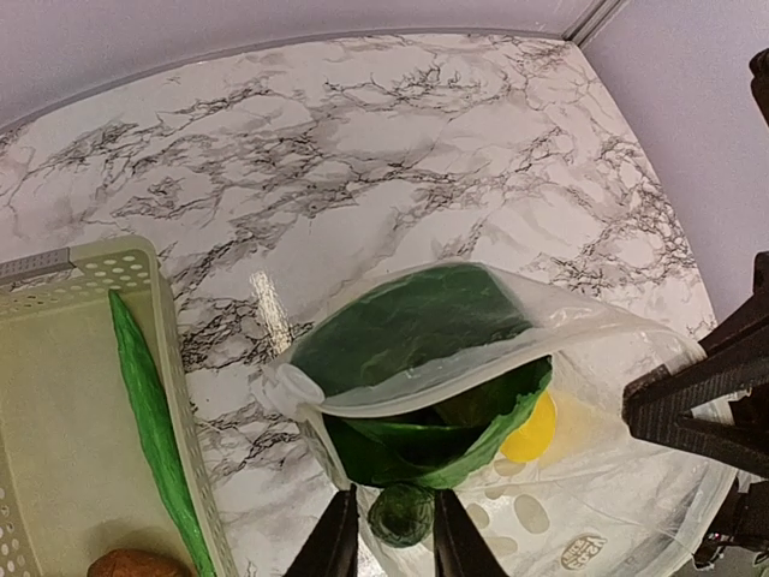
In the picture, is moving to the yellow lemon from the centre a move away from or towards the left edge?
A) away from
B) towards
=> A) away from
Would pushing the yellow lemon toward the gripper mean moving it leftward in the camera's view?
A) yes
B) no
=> A) yes
